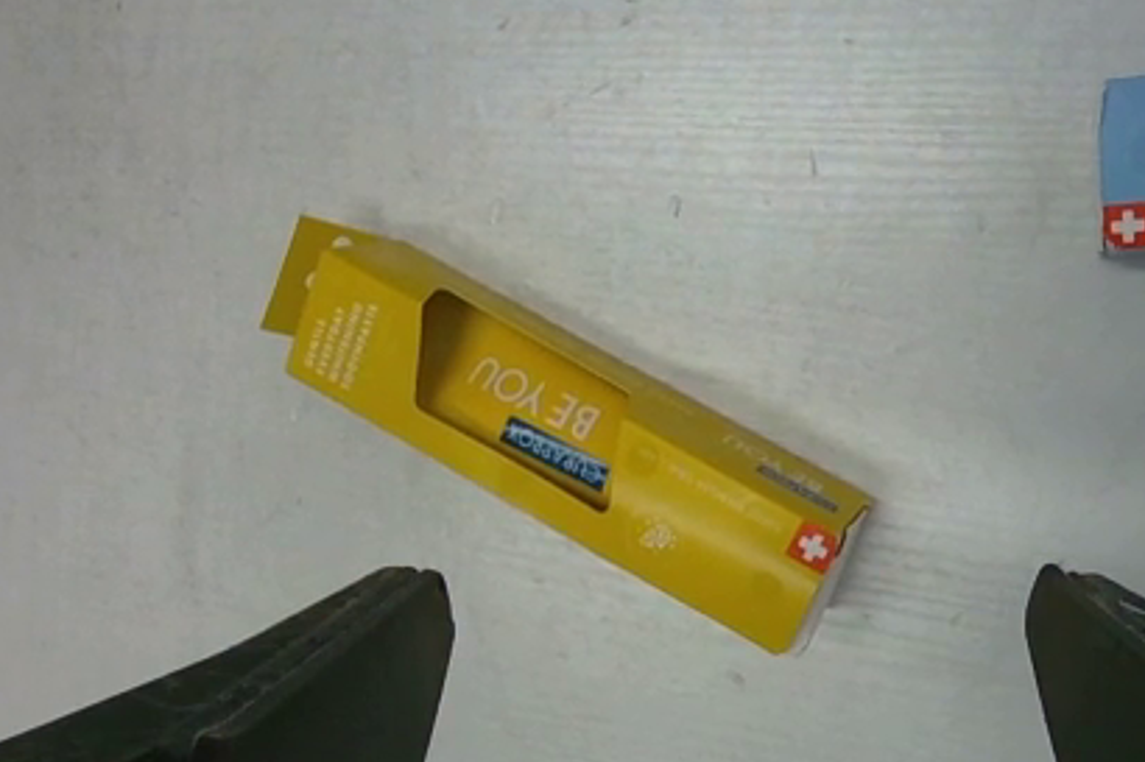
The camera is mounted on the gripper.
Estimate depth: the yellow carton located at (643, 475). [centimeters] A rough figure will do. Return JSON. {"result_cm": 27}
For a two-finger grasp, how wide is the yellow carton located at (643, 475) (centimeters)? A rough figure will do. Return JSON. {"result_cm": 5}
